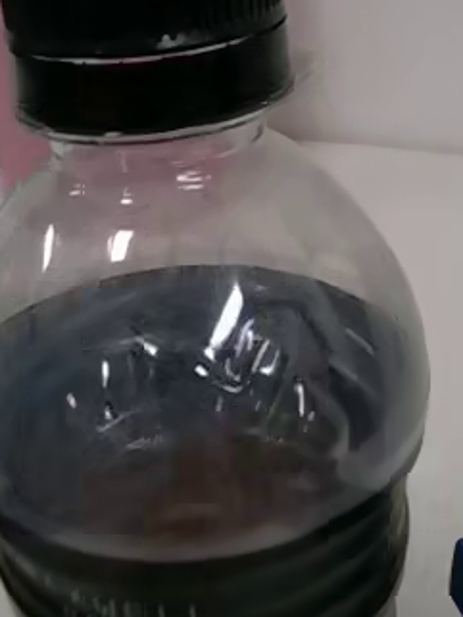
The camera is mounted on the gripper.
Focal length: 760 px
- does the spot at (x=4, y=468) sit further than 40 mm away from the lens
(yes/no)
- Yes.
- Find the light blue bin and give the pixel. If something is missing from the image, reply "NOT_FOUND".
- NOT_FOUND
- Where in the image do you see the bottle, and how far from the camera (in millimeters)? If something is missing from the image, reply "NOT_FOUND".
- (x=196, y=504), 85 mm
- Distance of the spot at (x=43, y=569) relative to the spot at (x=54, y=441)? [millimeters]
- 20 mm
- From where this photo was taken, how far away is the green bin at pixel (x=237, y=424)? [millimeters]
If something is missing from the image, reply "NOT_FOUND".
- NOT_FOUND
